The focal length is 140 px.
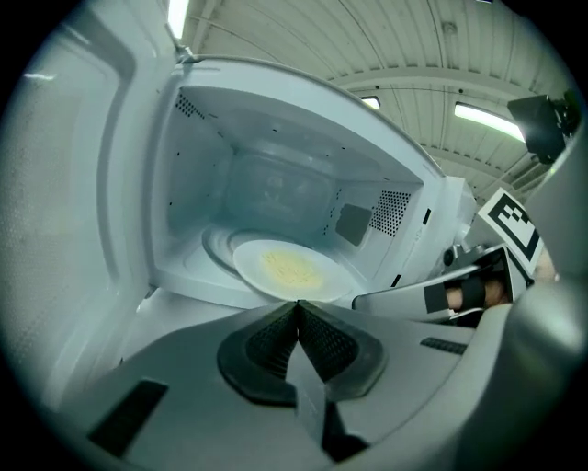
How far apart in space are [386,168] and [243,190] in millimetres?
310

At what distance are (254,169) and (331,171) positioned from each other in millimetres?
191

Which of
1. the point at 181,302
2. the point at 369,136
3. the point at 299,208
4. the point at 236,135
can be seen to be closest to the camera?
the point at 369,136

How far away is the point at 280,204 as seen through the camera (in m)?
0.363

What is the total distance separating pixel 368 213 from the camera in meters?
0.229

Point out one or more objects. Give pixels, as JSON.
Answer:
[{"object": "white plate", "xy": [292, 269]}]

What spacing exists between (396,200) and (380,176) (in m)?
0.046

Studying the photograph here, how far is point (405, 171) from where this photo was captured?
0.424 ft

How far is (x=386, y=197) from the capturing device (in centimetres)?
19.5

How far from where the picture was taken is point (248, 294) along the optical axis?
140 mm

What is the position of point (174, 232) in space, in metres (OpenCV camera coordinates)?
(-0.154, -0.002, 0.145)

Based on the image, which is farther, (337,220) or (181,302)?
(337,220)

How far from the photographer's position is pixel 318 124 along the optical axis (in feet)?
0.362

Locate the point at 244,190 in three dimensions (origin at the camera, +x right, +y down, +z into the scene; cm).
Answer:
(-12.8, -10.9, 33.6)

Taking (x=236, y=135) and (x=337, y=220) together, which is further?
(x=337, y=220)

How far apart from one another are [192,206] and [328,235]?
12.03 inches

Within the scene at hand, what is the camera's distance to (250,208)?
35.2 cm

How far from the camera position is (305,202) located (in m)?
0.370
